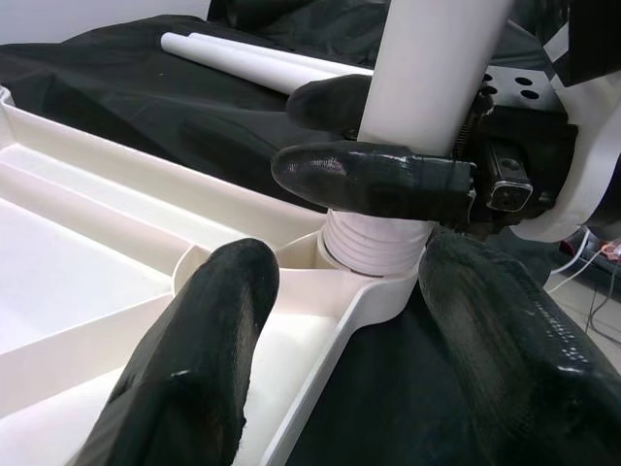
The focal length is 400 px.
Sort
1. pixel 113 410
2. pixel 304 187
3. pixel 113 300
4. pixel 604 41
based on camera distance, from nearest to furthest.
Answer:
pixel 113 410, pixel 604 41, pixel 304 187, pixel 113 300

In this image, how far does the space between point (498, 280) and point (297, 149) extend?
3.41 inches

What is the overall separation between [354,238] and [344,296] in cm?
3.4

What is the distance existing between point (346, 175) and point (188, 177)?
0.146 meters

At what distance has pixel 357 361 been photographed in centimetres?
21.0

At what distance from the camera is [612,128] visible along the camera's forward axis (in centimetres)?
11.3

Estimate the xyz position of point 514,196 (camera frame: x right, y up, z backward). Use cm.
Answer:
(6.4, 1.2, -12.3)

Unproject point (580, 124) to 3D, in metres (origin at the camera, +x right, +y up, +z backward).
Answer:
(0.085, 0.034, -0.122)

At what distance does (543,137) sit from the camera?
0.414 feet

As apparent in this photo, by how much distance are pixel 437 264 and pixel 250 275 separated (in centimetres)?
4.2

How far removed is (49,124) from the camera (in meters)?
0.277

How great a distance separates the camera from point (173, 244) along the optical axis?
21.0 cm

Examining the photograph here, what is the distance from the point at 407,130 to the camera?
0.134 metres

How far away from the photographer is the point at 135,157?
258 mm

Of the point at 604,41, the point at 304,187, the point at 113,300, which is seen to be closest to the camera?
the point at 604,41

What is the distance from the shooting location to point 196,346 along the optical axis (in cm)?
6.0

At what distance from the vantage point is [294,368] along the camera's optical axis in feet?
0.578

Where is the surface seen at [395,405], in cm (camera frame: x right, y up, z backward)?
(4.2, -8.5, -19.4)

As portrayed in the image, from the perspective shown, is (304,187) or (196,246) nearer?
(304,187)

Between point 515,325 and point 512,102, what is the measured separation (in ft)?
0.305

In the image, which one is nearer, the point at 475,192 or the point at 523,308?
the point at 523,308

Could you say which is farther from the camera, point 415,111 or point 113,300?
point 113,300

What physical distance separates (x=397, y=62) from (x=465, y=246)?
0.076m
